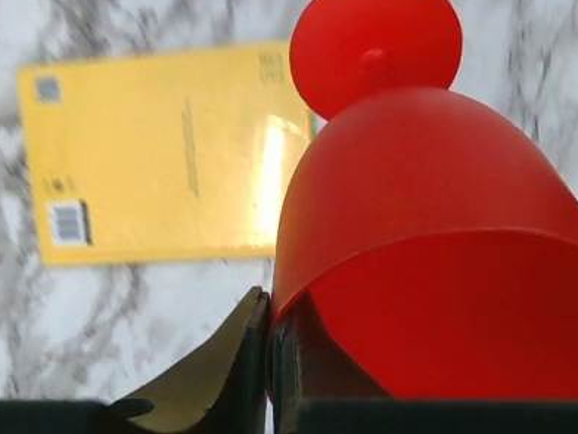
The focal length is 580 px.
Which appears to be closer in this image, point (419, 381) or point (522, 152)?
point (522, 152)

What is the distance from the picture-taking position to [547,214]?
0.378 ft

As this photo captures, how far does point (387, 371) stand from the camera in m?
0.174

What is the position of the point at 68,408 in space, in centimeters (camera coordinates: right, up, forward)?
(-1.3, -1.1, 3.4)

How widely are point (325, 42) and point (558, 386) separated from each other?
6.41 inches

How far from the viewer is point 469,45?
395 millimetres

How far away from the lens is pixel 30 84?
44.8 centimetres

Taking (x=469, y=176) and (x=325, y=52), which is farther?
(x=325, y=52)

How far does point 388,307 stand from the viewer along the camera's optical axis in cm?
18.4

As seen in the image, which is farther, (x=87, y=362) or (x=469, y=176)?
(x=87, y=362)

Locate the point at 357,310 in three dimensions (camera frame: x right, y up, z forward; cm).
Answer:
(2.2, -3.0, 18.2)

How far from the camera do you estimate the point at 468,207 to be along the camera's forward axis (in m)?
0.114

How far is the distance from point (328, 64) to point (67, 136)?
0.872 ft

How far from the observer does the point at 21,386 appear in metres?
0.489

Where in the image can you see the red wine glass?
(447,236)

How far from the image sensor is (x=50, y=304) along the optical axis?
0.475 meters

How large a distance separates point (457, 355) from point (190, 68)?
314 millimetres

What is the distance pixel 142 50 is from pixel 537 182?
1.216 feet
